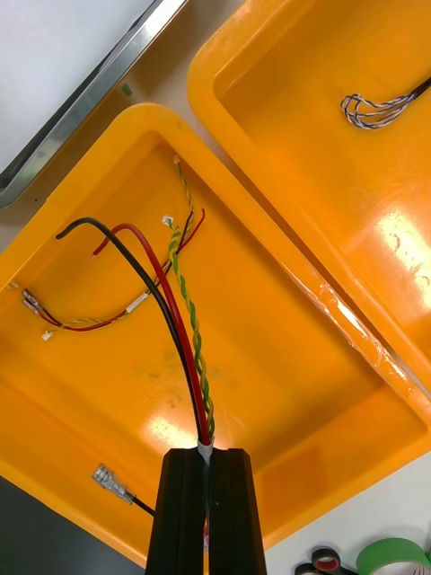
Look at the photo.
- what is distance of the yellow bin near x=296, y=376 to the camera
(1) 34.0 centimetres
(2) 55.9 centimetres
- 1
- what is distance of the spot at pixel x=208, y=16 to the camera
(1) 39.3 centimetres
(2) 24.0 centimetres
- 2
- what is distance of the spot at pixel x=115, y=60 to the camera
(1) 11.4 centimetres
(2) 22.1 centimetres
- 2
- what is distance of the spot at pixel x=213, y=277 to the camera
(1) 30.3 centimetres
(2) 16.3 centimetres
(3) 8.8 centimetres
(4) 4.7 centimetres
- 1
